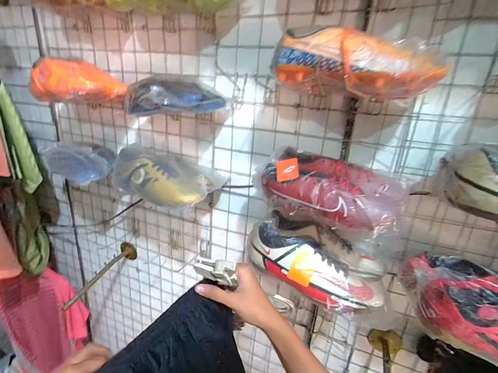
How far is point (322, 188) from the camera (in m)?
0.42
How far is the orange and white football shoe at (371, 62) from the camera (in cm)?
38.0
